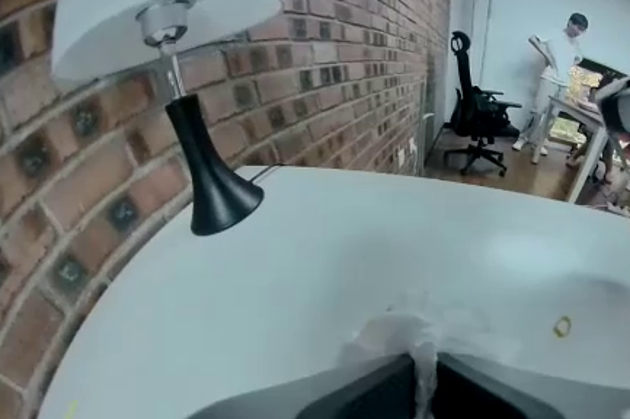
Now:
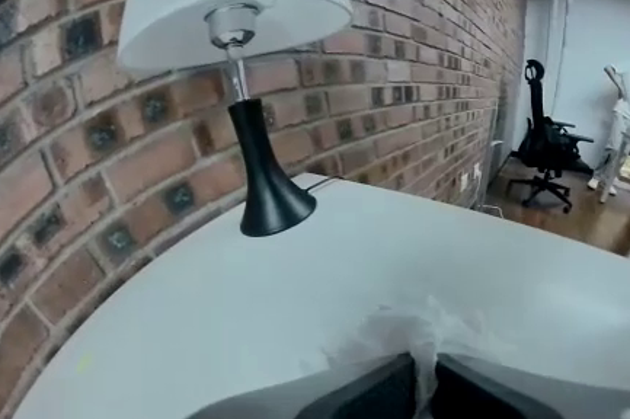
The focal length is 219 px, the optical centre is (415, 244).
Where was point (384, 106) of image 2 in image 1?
[314, 89]
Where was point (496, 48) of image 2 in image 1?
[421, 22]
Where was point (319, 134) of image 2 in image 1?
[251, 125]
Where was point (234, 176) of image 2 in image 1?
[174, 180]
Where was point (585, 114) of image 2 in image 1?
[512, 81]
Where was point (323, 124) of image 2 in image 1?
[255, 114]
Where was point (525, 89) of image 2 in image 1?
[452, 60]
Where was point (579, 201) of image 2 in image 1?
[513, 164]
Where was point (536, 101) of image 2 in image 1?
[463, 71]
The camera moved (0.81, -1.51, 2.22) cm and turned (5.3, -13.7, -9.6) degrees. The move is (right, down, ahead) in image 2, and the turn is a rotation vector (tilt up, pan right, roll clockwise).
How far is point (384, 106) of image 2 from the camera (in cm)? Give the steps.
Same point in image 1: (314, 89)
Lens distortion: too large to triangulate
Depth by eye ≈ 49.4 cm
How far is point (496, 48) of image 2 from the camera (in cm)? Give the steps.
Same point in image 1: (421, 22)
Lens distortion: too large to triangulate
Depth by eye ≈ 109.1 cm
